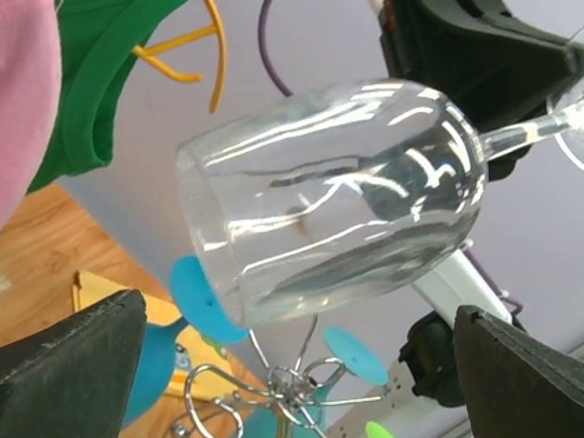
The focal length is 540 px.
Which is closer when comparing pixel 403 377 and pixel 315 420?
pixel 315 420

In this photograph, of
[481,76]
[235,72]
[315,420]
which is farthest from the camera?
[235,72]

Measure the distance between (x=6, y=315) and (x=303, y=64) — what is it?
0.564 m

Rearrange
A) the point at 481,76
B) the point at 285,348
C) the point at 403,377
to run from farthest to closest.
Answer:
the point at 285,348
the point at 403,377
the point at 481,76

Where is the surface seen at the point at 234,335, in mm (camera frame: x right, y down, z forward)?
(-42, 85, 391)

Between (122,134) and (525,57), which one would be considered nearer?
(525,57)

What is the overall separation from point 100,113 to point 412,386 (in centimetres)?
43.1

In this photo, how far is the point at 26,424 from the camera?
0.087 meters

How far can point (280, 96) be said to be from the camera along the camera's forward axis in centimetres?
89.8

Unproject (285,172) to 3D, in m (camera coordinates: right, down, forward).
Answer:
(-0.002, -0.013, 0.154)

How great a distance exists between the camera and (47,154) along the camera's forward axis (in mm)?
439

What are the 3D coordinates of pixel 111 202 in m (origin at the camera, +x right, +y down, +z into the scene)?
(-0.333, -0.030, 0.999)

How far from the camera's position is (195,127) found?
0.940 meters

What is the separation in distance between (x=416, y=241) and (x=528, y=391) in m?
0.071

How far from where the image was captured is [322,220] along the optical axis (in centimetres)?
15.6

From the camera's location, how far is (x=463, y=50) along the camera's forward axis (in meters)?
0.276

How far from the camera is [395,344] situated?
0.998 metres

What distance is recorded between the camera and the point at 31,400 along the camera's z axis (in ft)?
0.291

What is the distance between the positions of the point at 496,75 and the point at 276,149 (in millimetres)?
155

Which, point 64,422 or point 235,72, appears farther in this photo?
point 235,72

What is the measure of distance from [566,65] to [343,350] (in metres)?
0.333

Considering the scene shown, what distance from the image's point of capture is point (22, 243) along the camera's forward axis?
780mm

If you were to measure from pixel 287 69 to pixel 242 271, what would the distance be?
2.521ft
